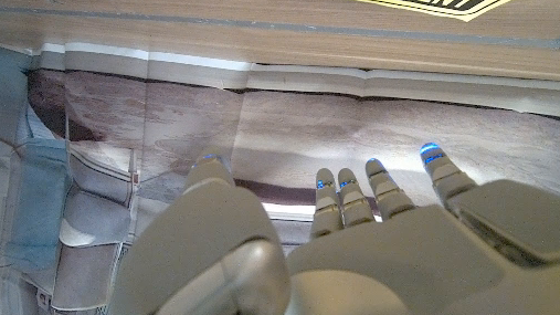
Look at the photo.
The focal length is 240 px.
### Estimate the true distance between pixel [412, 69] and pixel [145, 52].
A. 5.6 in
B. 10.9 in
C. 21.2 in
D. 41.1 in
C. 21.2 in

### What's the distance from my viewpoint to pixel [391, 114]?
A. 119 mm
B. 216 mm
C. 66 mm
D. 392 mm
D. 392 mm

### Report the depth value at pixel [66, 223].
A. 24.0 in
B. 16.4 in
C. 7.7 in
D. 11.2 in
A. 24.0 in

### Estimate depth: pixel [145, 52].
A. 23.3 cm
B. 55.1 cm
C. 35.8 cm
B. 55.1 cm

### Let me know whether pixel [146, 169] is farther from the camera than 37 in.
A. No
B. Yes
A. No

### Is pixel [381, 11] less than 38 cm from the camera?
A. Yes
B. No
A. Yes

